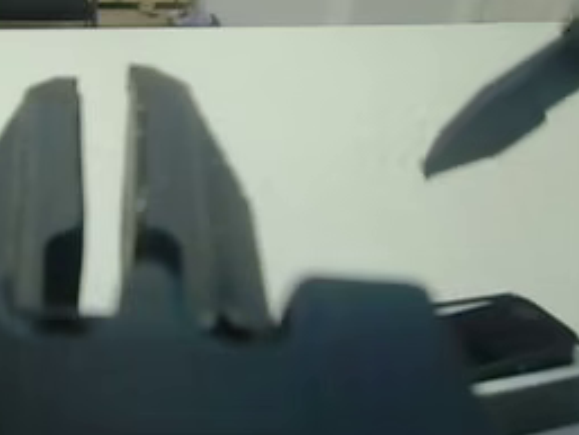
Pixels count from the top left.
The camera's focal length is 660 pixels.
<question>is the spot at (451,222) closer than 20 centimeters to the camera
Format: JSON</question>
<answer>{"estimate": false}</answer>
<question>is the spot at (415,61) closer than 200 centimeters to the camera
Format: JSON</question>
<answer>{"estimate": true}</answer>
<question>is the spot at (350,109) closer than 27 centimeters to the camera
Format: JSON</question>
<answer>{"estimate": false}</answer>
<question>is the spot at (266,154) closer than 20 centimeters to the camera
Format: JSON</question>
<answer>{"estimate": false}</answer>
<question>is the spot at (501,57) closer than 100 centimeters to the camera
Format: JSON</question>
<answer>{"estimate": true}</answer>
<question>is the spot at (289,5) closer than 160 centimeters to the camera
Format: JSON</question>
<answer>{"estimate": false}</answer>
